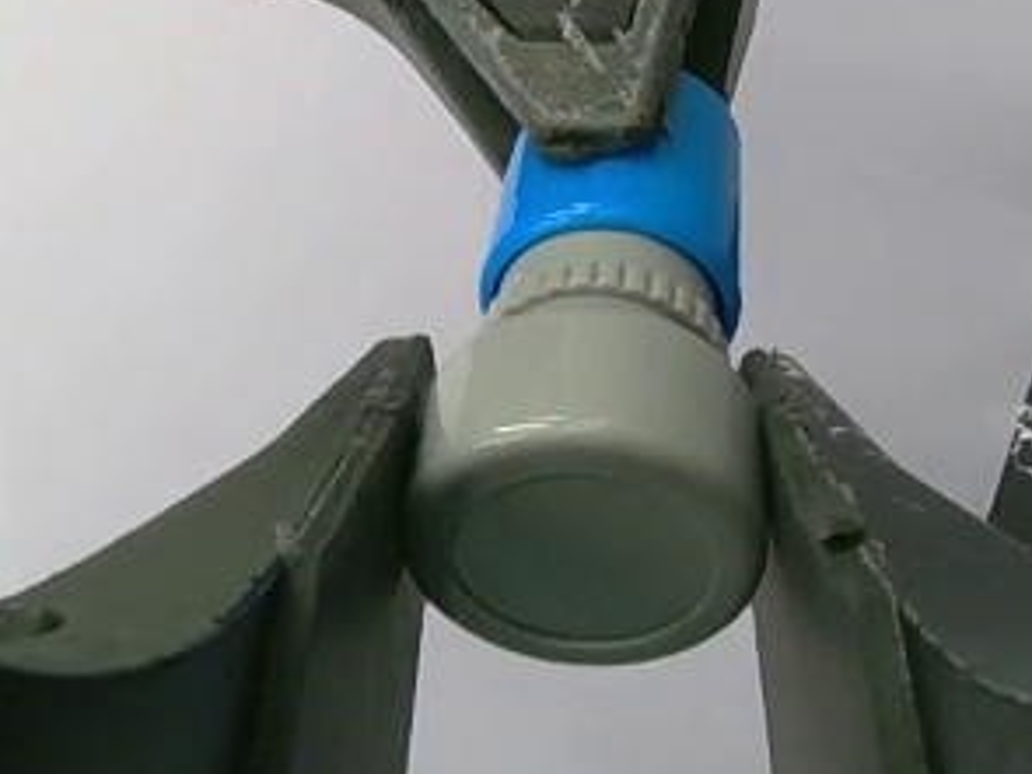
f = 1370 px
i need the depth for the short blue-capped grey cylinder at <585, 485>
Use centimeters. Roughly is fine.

11

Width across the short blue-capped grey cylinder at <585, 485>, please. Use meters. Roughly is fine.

0.03

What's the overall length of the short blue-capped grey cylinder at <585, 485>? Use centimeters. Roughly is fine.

5

